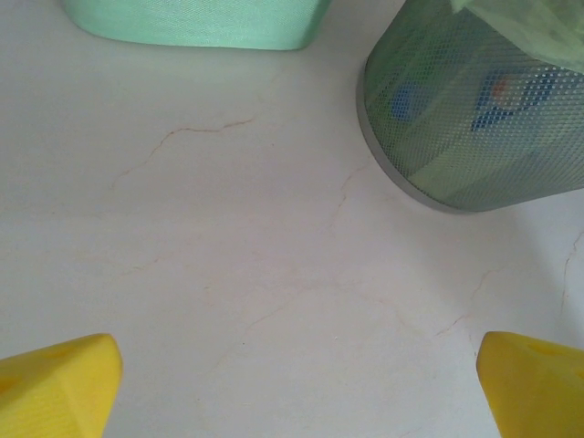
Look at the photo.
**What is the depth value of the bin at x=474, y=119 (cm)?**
24 centimeters or so.

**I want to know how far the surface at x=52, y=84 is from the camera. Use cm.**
Roughly 27 centimeters from the viewpoint.

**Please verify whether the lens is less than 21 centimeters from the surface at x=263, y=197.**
nope

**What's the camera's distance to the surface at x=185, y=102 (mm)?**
Its depth is about 304 millimeters.

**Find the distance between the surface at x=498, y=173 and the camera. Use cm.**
26 centimeters or so.

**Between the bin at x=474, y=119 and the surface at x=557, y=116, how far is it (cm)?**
~5 centimeters

